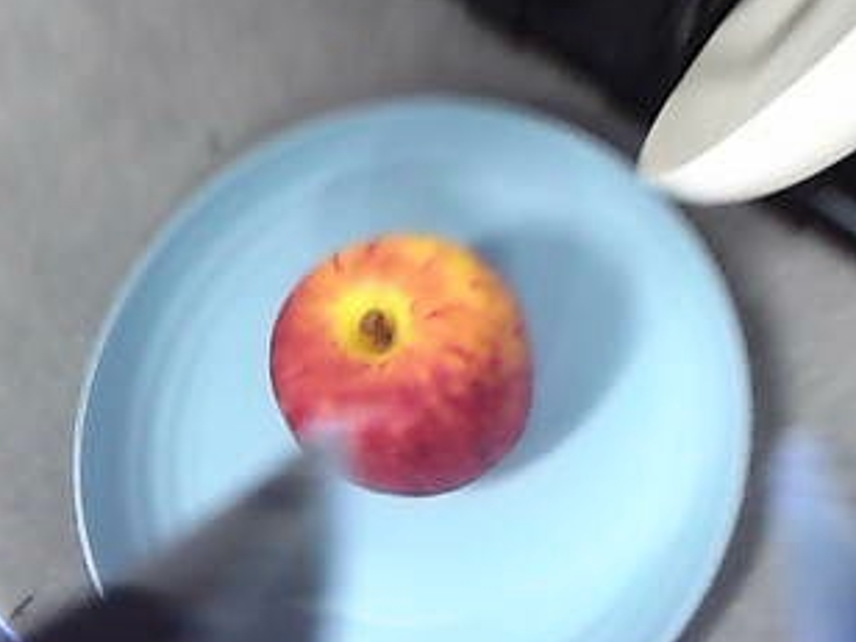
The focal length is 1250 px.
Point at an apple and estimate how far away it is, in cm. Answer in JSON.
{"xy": [401, 371], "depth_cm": 32.5}
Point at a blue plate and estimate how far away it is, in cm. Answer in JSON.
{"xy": [501, 607], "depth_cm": 36.8}
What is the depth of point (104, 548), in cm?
36.6
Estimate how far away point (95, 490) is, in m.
0.373
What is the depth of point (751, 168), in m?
0.281
